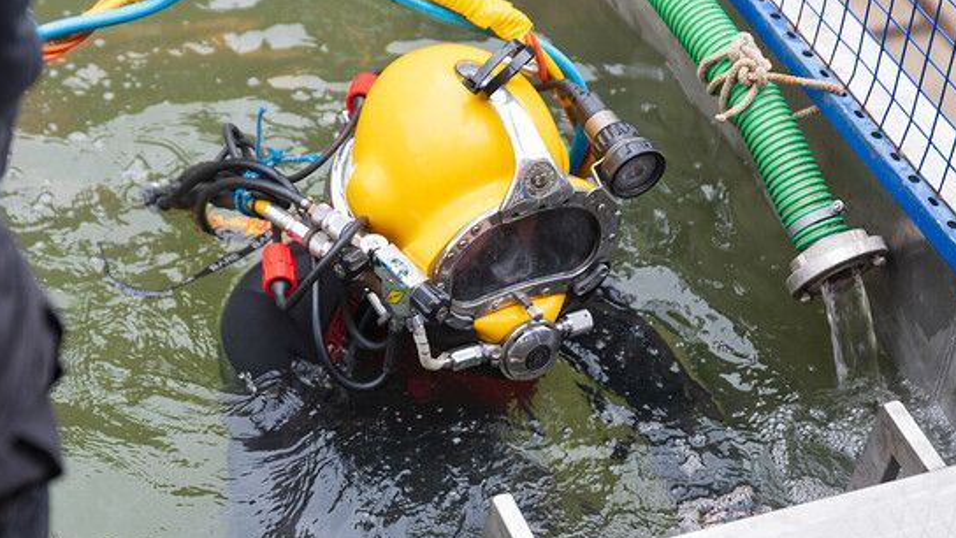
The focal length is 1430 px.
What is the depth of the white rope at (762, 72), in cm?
311.9
